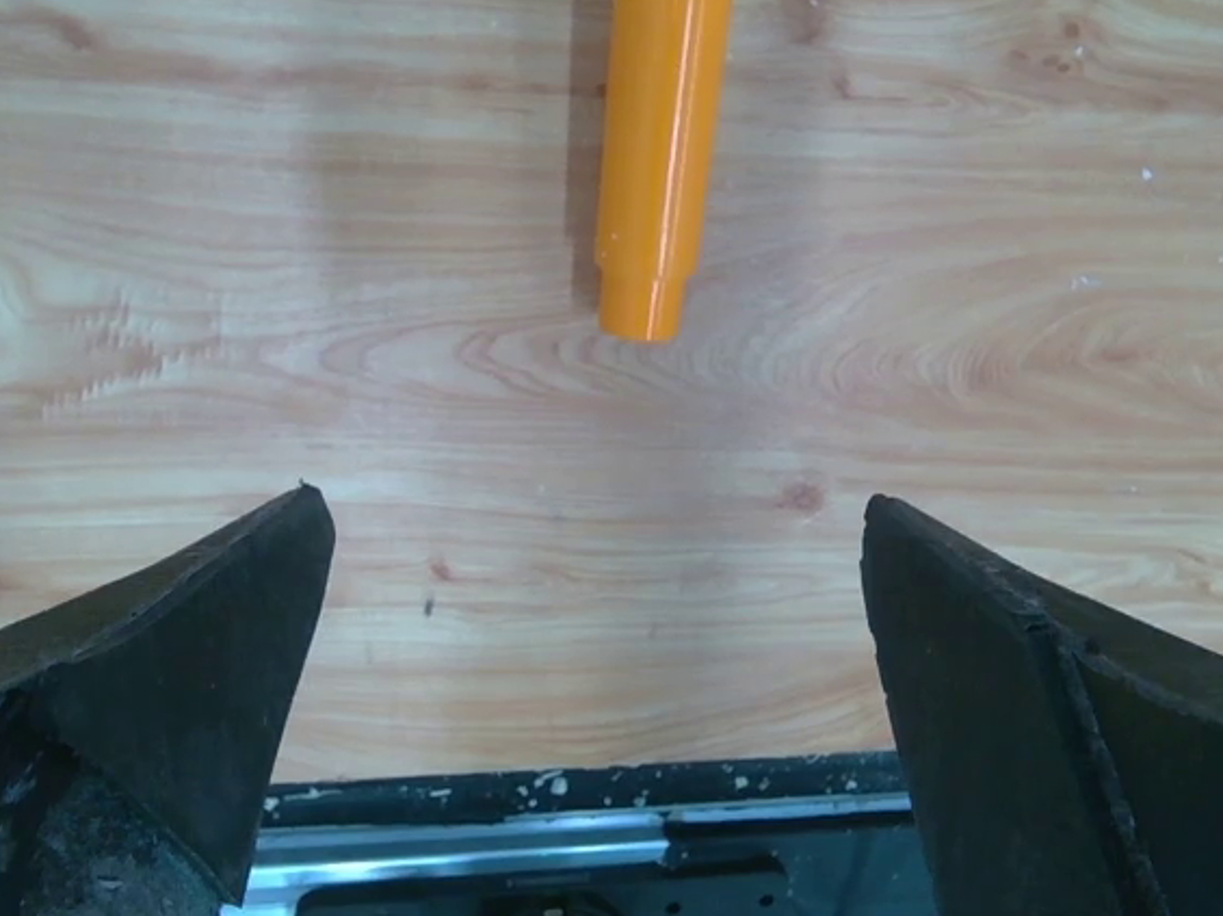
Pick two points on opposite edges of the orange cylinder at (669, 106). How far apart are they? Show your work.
Real size ≈ 3.1 cm
Edge pixels: (607, 102), (717, 110)
Apparent size = √((717 − 607)² + (110 − 102)²) = 110 px
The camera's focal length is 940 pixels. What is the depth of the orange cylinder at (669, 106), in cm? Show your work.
Depth = focal length × real size ÷ apparent size = 940 × 3.1 ÷ 110 = 26.5 cm
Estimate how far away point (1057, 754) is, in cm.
8.7
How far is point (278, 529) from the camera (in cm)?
12.5
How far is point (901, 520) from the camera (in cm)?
13.2
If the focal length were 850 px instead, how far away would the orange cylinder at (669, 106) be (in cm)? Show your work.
Depth = focal length × real size ÷ apparent size = 850 × 3.1 ÷ 110 = 24.0 cm
